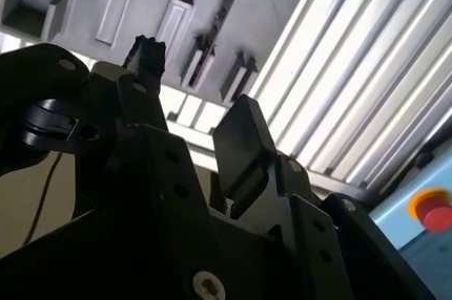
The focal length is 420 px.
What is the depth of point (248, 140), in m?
0.132
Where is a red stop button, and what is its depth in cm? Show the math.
Position in the image: (435, 212)
Opposite edges: (426, 197), (446, 228)
Apparent span = √((446 − 426)² + (228 − 197)²) = 37 px
Actual span ≈ 3.0 cm
Depth = focal length × actual span / apparent span = 420 × 3.0 / 37 = 34.1 cm
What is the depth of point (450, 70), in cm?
33.9
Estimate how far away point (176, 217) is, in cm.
7.3
